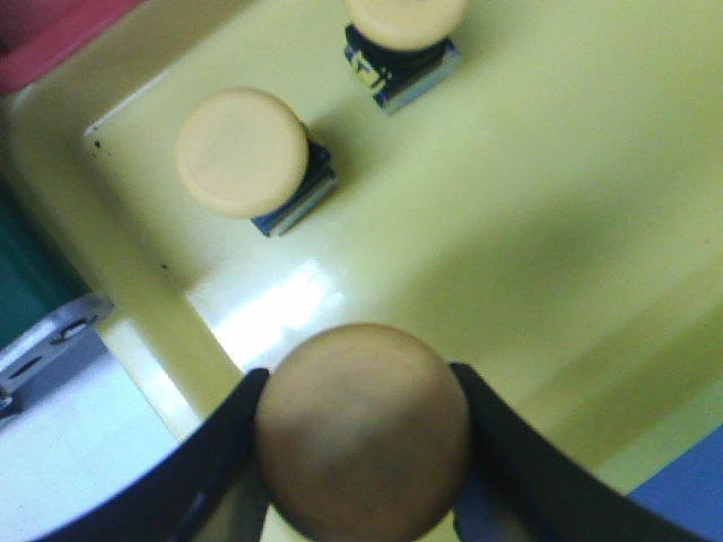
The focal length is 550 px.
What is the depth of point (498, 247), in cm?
23.0
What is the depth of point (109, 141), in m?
0.239
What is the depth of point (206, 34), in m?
0.236
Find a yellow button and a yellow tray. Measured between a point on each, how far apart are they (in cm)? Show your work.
Yellow button: pixel (242, 147), depth ≈ 15.8 cm
Yellow tray: pixel (525, 220), depth ≈ 23.0 cm
Difference across the image ≈ 10.3 cm
Depth difference = 23.0 − 15.8 = 7.2 cm
Distance = √(difference across the image² + depth difference²) = √(10.3² + 7.2²) = 12.6 cm
